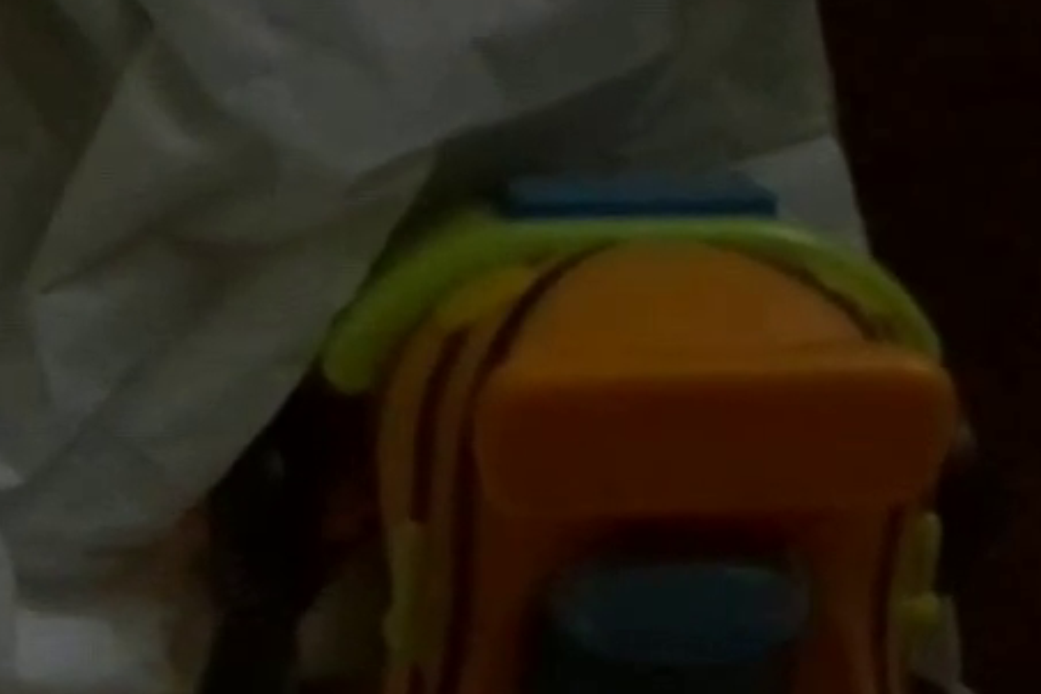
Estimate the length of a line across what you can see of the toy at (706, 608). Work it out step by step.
Physical size: about 6.0 cm
Edge pixels: (389, 608), (938, 608)
Size in the image = 938 - 389 = 549 px
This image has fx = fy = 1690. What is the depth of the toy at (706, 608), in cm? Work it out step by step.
Distance = focal length * physical size / size in the image = 1690 * 6.0 / 549 = 18.5 cm
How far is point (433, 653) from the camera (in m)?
0.18
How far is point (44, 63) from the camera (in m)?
0.19
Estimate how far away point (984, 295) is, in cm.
22.6
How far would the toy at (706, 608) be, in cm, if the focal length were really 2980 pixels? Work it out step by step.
Distance = focal length * physical size / size in the image = 2980 * 6.0 / 549 = 32.6 cm
